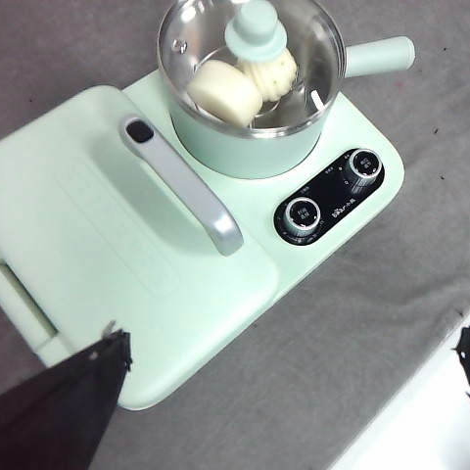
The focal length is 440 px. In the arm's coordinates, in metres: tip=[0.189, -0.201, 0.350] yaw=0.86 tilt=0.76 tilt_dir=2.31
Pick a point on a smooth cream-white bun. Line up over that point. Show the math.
Smooth cream-white bun: at (226, 92)
Where the gripper would land: (260, 400)
Error right in the picture: about -0.038 m
Error up in the picture: about 0.234 m
Picture right, in the arm's axes = (cos(yaw), sin(yaw)) = (cos(0.86), sin(0.86)) = (0.652, 0.758)
Picture up, in the arm's axes = (-sin(yaw), cos(yaw)) = (-0.758, 0.652)
Move = error right * picture right + error up * picture up = -0.038 * (0.652, 0.758) + 0.234 * (-0.758, 0.652) = (-0.202, 0.124) m
New position = tip + move = (0.189, -0.201) + (-0.202, 0.124) = (-0.013, -0.077) m
Distance to move = sqrt((-0.202)^2 + 0.124^2) = 0.237 m
Already lined up (within 0.02 m)? 0.237 >= 0.02, so no
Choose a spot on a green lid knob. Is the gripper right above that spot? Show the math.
Green lid knob: at (256, 31)
Where the gripper would land: (260, 400)
Error right in the picture: about -0.016 m
Error up in the picture: about 0.254 m
Picture right, in the arm's axes = (cos(yaw), sin(yaw)) = (cos(0.86), sin(0.86)) = (0.652, 0.758)
Picture up, in the arm's axes = (-sin(yaw), cos(yaw)) = (-0.758, 0.652)
Move = error right * picture right + error up * picture up = -0.016 * (0.652, 0.758) + 0.254 * (-0.758, 0.652) = (-0.203, 0.153) m
New position = tip + move = (0.189, -0.201) + (-0.203, 0.153) = (-0.014, -0.048) m
Distance to move = sqrt((-0.203)^2 + 0.153^2) = 0.254 m
Lined up (within 0.02 m)? 0.254 >= 0.02, so no
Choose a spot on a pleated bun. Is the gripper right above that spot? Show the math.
Pleated bun: at (269, 70)
Where the gripper would land: (260, 400)
Error right in the picture: about -0.003 m
Error up in the picture: about 0.252 m
Picture right, in the arm's axes = (cos(yaw), sin(yaw)) = (cos(0.86), sin(0.86)) = (0.652, 0.758)
Picture up, in the arm's axes = (-sin(yaw), cos(yaw)) = (-0.758, 0.652)
Move = error right * picture right + error up * picture up = -0.003 * (0.652, 0.758) + 0.252 * (-0.758, 0.652) = (-0.193, 0.162) m
New position = tip + move = (0.189, -0.201) + (-0.193, 0.162) = (-0.004, -0.039) m
Distance to move = sqrt((-0.193)^2 + 0.162^2) = 0.252 m
Lined up (within 0.02 m)? 0.252 >= 0.02, so no
